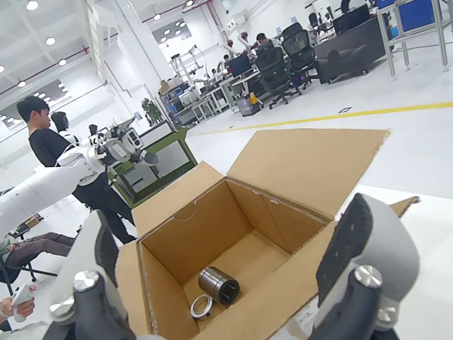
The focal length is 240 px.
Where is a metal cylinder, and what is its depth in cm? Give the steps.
Location: (215, 283)
Edges: (211, 296), (225, 274)
Size in pixels = sqrt((225 - 211)^2 + (296 - 274)^2) = 26 px
True size ≈ 4.8 cm
Depth = focal length * true size / size in pixels = 240 * 4.8 / 26 = 44.3 cm
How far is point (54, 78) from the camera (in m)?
5.343
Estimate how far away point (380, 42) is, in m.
2.921
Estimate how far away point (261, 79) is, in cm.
401.9
